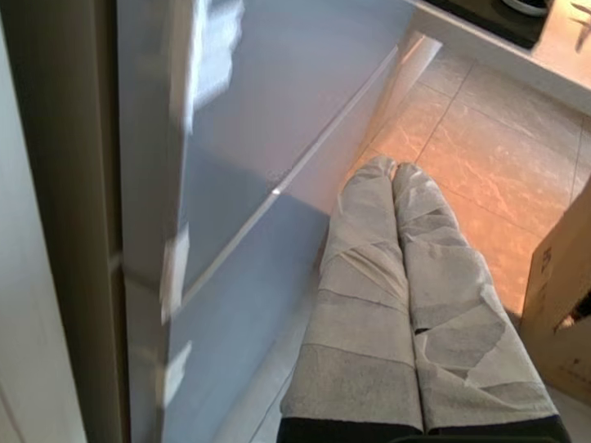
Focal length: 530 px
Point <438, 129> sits 192.8 centimeters from the camera.
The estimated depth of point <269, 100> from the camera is 41.3 centimeters.
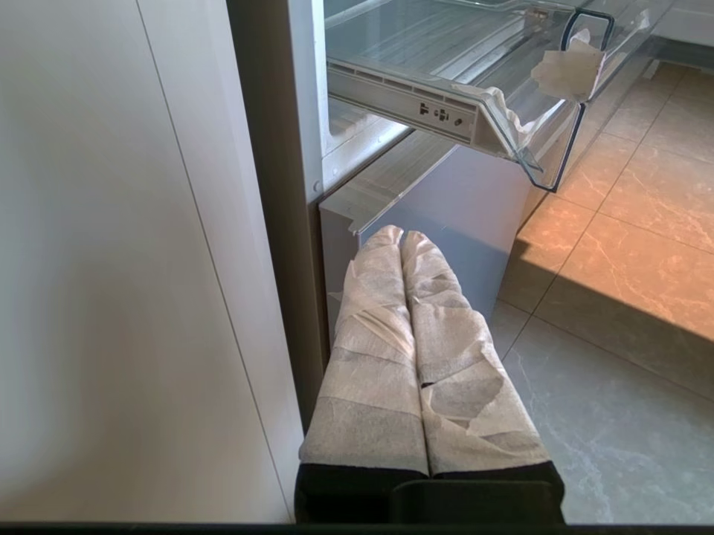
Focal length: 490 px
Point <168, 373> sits 41.0 centimeters from the camera.
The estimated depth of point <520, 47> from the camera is 65.2 centimeters.
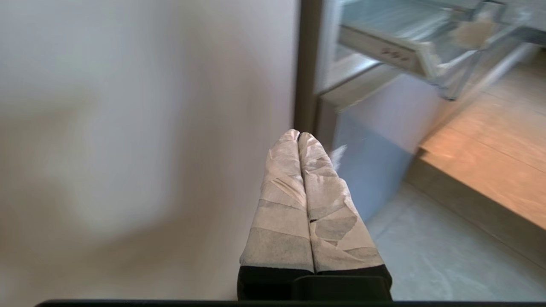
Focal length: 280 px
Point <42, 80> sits 23.4 centimeters from the camera.
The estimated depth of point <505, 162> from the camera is 136.3 centimeters.
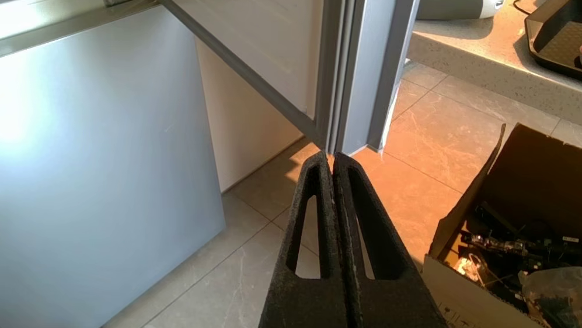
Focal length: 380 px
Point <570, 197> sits 98.7 centimeters from the camera.
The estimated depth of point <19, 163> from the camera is 65.2 centimeters.
